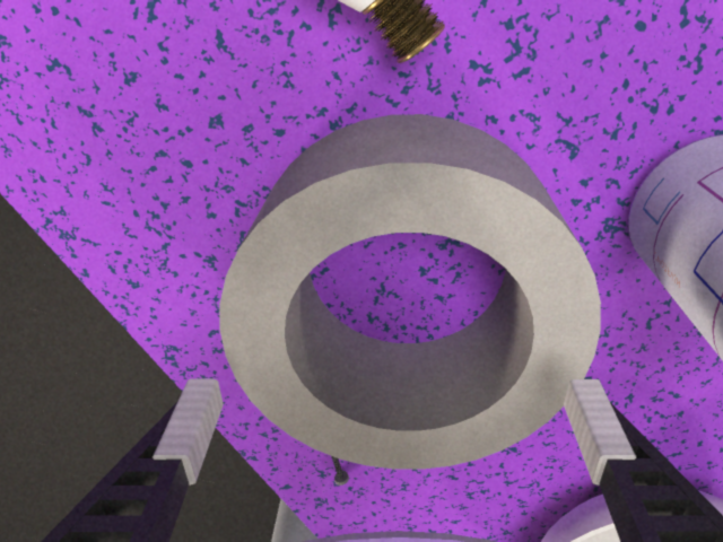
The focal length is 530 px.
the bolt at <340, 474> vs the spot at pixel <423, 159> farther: bolt at <340, 474>
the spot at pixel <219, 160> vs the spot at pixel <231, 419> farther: spot at pixel <231, 419>
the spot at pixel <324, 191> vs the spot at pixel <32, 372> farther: spot at pixel <32, 372>
